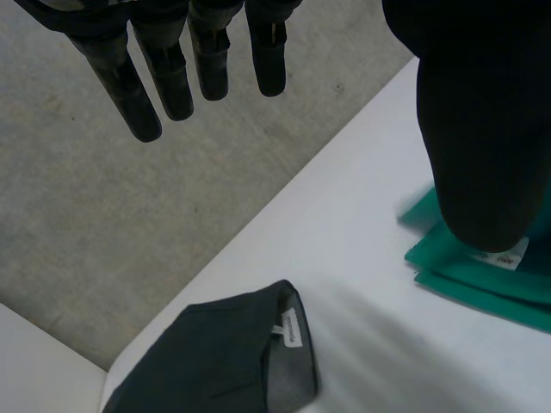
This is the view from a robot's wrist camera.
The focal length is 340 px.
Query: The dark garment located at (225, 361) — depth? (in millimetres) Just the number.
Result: 309
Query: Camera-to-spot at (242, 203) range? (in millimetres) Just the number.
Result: 732
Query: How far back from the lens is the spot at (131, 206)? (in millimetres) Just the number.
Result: 656
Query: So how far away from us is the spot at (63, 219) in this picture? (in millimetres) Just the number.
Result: 620
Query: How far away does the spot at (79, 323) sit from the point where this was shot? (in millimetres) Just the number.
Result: 656
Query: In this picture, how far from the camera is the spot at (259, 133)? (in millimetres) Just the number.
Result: 723
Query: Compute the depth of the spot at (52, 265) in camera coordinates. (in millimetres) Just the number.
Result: 624
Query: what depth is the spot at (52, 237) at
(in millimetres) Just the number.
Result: 618
